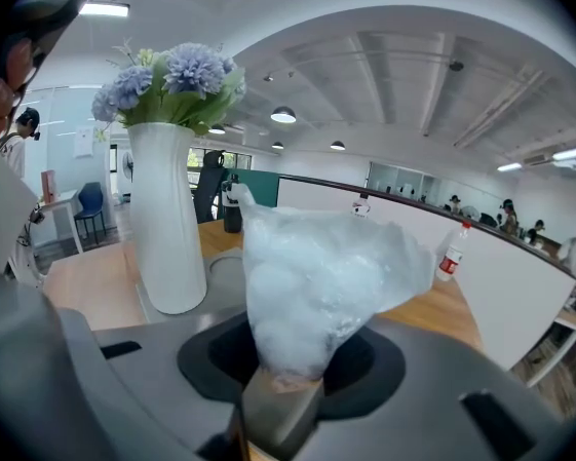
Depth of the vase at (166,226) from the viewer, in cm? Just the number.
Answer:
15.0
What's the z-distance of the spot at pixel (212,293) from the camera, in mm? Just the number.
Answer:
231
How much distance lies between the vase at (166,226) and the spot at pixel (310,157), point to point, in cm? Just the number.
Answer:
616.2
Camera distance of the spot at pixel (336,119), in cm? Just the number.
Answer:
435.3
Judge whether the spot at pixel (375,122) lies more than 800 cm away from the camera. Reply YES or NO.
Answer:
NO
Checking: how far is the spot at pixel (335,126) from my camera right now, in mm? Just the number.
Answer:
4756
